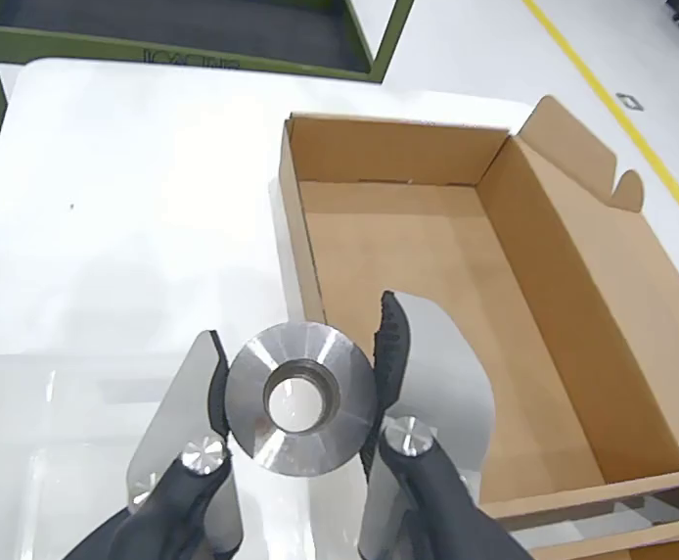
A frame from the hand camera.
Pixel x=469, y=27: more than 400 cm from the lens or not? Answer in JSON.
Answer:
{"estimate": false}
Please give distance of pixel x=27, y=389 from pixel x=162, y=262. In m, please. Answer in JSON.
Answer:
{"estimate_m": 0.165}
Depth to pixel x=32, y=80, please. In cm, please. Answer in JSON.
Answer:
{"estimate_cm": 45.5}
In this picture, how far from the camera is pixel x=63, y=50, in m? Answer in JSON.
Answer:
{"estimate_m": 0.740}
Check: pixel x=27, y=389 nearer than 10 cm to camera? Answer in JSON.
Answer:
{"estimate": false}
